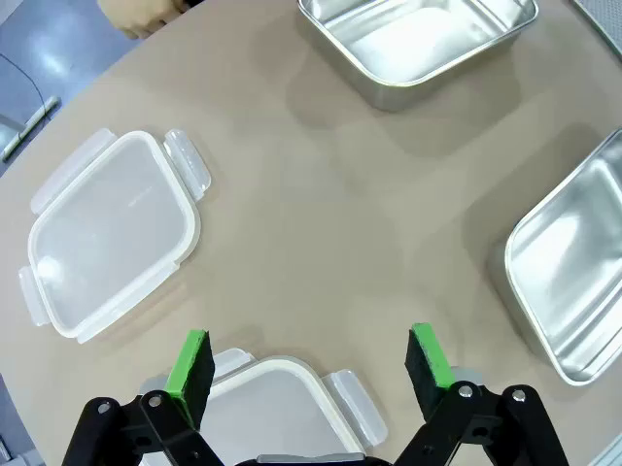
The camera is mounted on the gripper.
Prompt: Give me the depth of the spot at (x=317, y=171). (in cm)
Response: 26.1

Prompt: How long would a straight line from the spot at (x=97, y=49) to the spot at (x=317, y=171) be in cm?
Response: 181.4

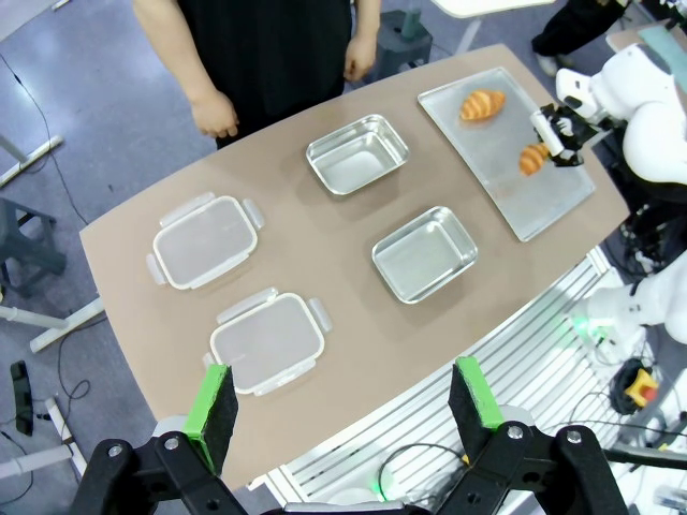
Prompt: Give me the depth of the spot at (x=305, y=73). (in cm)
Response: 78.5

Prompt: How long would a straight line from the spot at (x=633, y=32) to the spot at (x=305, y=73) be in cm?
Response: 174.0

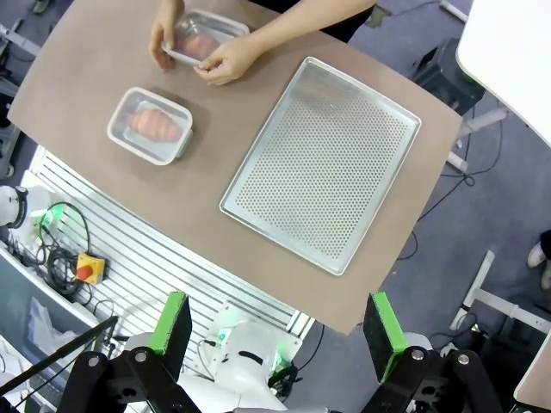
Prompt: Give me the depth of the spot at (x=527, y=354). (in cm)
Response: 120.8

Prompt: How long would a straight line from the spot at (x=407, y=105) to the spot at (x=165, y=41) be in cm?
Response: 57.4

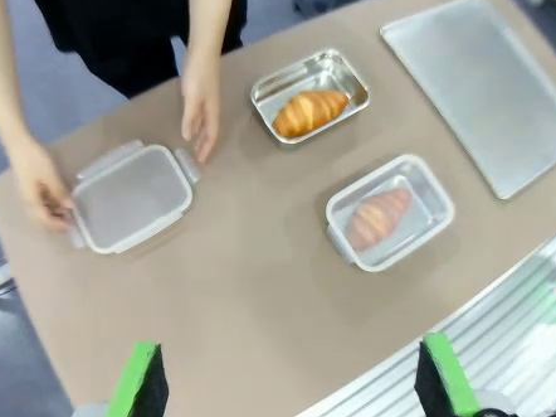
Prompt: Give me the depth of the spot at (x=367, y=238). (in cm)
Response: 69.6

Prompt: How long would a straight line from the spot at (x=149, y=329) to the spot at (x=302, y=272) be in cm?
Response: 25.4

